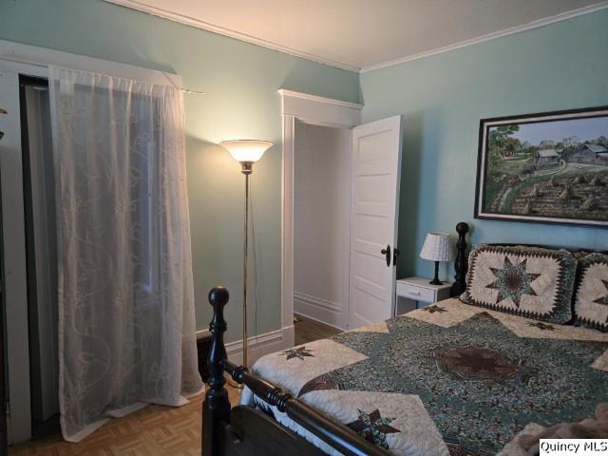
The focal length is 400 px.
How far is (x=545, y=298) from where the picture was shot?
2314 millimetres

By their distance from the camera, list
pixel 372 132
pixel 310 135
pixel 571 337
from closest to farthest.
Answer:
pixel 571 337 → pixel 372 132 → pixel 310 135

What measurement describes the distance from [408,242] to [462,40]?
163 centimetres

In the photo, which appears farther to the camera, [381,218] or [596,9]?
[381,218]

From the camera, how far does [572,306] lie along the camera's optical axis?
7.45 feet

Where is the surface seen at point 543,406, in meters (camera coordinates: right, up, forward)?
(0.83, -0.62, 1.39)

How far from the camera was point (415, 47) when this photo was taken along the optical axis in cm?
310

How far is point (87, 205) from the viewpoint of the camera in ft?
7.32

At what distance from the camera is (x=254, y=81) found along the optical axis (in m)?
3.03

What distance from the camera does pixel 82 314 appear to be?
224 centimetres

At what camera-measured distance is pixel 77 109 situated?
2168 millimetres

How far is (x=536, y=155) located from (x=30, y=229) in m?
3.15

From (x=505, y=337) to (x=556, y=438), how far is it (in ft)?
3.43

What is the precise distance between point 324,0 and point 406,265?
7.20 feet

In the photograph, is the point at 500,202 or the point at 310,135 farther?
the point at 310,135

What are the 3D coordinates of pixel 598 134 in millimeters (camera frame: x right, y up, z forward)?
(1791, 570, 2432)

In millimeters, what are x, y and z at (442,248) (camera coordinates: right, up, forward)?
(1048, -155, 3027)

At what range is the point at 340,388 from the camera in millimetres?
1461

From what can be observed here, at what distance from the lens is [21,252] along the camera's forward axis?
210 cm

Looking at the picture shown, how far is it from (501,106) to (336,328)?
2.49 m

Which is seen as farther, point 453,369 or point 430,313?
point 430,313

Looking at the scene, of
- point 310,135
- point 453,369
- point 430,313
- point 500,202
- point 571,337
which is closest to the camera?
point 453,369

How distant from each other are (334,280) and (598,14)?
290 cm
